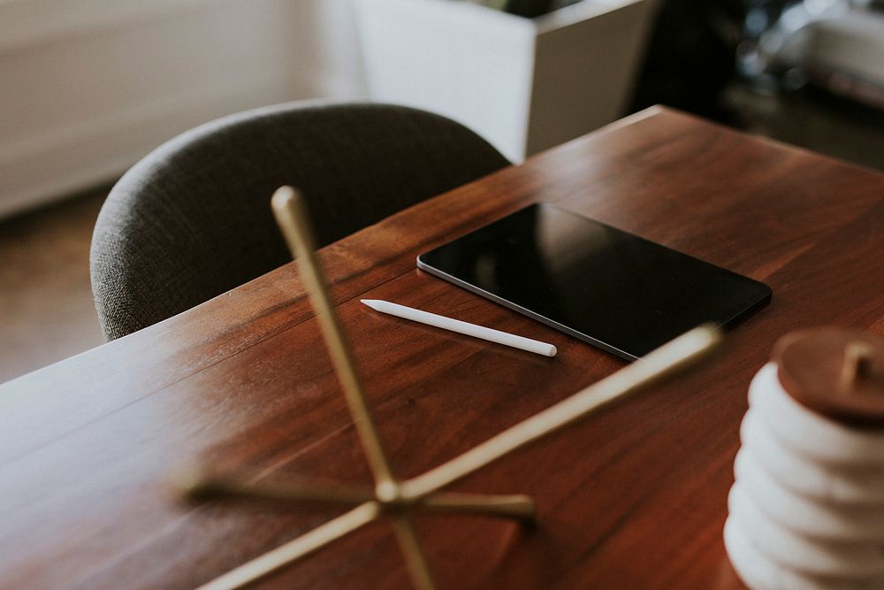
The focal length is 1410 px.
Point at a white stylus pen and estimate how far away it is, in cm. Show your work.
Position in the image: (462, 327)
Opposite edges: (361, 301), (554, 352)
Apparent size = √((554 − 361)² + (352 − 301)²) = 200 px
Real size ≈ 14.9 cm
Distance = focal length × real size / apparent size = 1410 × 14.9 / 200 = 105.0 cm
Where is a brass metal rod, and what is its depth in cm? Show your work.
Position in the image: (346, 495)
Opposite edges: (173, 482), (531, 509)
Apparent size = √((531 − 173)² + (509 − 482)²) = 359 px
Real size ≈ 19.6 cm
Distance = focal length × real size / apparent size = 1410 × 19.6 / 359 = 77.0 cm
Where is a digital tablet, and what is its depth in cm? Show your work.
Position in the image: (592, 280)
Opposite edges: (417, 256), (762, 304)
Apparent size = √((762 − 417)² + (304 − 256)²) = 348 px
Real size ≈ 27.6 cm
Distance = focal length × real size / apparent size = 1410 × 27.6 / 348 = 111.8 cm
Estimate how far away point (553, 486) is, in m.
0.921
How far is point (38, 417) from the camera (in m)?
0.964
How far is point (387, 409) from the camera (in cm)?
97.5
